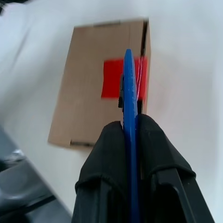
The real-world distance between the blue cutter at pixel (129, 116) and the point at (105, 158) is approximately 1 inch.
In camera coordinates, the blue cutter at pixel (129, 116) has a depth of 3 inches.
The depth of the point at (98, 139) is 3 inches.
